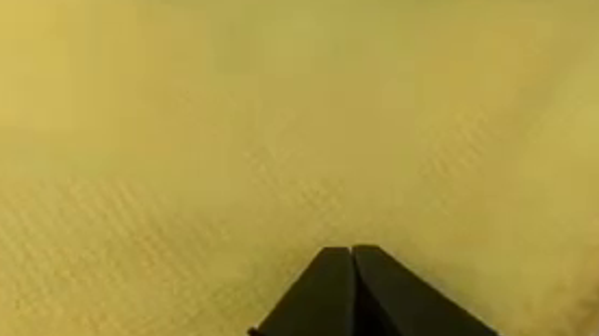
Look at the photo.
- estimated depth of the point at <272, 174>: 12.6 centimetres
- viewer distance to the point at <207, 332>: 11.4 centimetres
- line length the point at <207, 332> to the point at <534, 66>: 7.5 centimetres
- d(the point at <272, 174>, the point at <519, 96>): 4.6 centimetres
- estimated depth of the point at <519, 96>: 12.7 centimetres
- the point at <315, 113> camera distance: 13.1 centimetres
- 3D distance between the point at <498, 148> and the point at <315, 113>: 3.3 centimetres
- the point at <576, 33> z distance from camera: 13.1 centimetres
